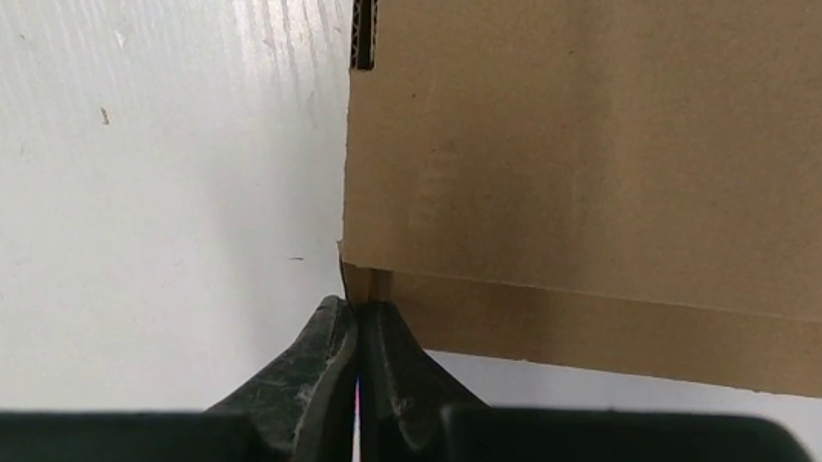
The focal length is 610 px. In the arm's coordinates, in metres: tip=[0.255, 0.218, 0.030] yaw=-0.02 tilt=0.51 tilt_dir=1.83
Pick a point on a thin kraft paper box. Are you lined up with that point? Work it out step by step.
Thin kraft paper box: at (606, 158)
Spot straight below the gripper: (371, 277)
Error right in the picture ≈ 0.050 m
Error up in the picture ≈ 0.043 m
Picture right, in the arm's axes = (cos(yaw), sin(yaw)) = (cos(-0.02), sin(-0.02)) = (1.000, -0.020)
Picture up, in the arm's axes = (-sin(yaw), cos(yaw)) = (0.020, 1.000)
Move = error right * picture right + error up * picture up = 0.050 * (1.000, -0.020) + 0.043 * (0.020, 1.000) = (0.051, 0.042) m
Goal = tip + move = (0.255, 0.218) + (0.051, 0.042) = (0.306, 0.260) m
Distance to move = sqrt(0.051^2 + 0.042^2) = 0.066 m
Lined up (within 0.02 m)? 0.066 >= 0.02, so no
